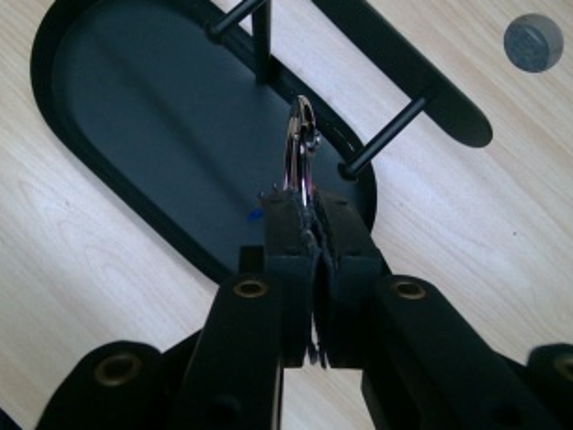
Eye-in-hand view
- Depth of point column 402, row 247 from the viewer? A rough figure will do. Don't use digits.
- thirty-three centimetres
- From the camera's point of view, is point column 493, row 98 more than 68 centimetres away?
- nope
- Checking: how far is point column 288, row 266 from my camera right now? A rough figure will do. Don't use digits.
- eight centimetres
